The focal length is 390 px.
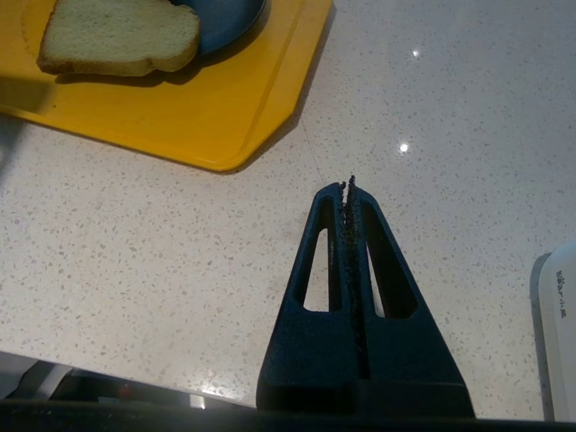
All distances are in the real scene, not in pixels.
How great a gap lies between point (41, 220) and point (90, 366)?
0.122 meters

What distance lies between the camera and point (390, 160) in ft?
1.110

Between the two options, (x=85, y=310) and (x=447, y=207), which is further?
(x=447, y=207)

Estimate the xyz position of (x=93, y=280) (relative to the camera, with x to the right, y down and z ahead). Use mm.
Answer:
(-145, 48, 294)

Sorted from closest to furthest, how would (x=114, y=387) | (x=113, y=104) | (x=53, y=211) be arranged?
1. (x=114, y=387)
2. (x=53, y=211)
3. (x=113, y=104)

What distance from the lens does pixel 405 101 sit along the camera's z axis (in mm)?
363

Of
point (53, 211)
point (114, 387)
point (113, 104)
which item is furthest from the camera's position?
point (113, 104)

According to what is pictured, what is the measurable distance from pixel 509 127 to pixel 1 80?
1.562 ft

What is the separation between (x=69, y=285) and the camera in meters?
0.293

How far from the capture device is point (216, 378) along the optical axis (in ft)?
0.898

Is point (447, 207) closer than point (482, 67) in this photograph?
Yes

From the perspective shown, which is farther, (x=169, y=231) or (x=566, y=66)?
(x=566, y=66)

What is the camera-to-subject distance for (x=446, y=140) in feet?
1.143

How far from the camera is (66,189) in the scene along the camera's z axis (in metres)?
0.320

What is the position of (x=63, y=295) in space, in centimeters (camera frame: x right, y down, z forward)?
(-16.5, 5.9, 29.0)

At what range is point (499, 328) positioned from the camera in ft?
0.956

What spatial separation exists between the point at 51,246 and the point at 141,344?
0.345 feet

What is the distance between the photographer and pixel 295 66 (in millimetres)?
366

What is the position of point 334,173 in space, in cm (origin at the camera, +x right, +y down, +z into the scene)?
(4.0, -3.6, 33.2)

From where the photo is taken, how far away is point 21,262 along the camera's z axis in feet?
0.977

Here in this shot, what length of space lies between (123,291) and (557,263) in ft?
1.055

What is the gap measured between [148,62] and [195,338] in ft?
0.794

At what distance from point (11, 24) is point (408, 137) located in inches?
15.89
